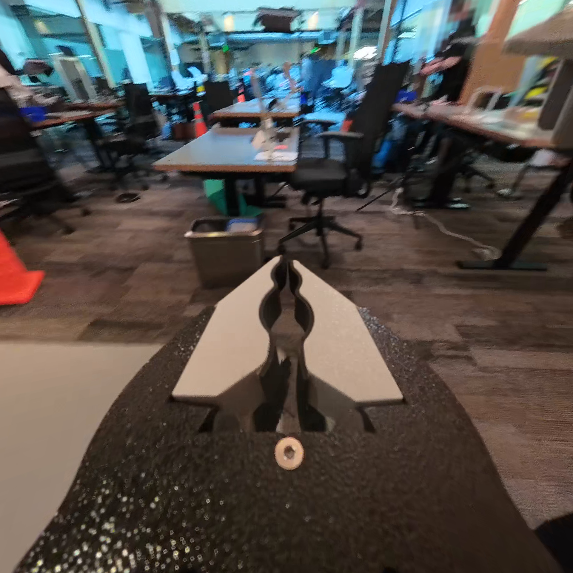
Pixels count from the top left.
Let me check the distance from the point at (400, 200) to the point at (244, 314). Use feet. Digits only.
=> 9.8
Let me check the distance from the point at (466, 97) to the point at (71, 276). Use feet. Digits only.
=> 13.3
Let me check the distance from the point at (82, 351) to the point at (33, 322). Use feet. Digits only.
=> 4.6
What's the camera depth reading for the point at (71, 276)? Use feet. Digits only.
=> 5.5
